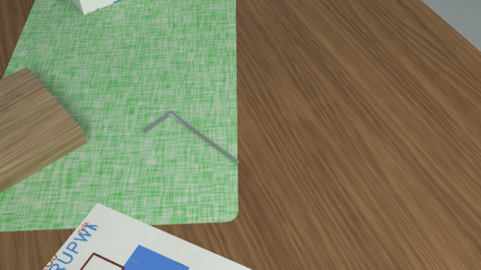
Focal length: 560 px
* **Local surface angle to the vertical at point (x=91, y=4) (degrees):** 0
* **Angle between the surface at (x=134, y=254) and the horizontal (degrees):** 0
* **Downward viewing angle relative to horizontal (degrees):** 47
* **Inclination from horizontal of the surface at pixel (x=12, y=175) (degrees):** 90
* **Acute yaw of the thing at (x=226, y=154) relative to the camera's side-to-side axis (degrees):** 45
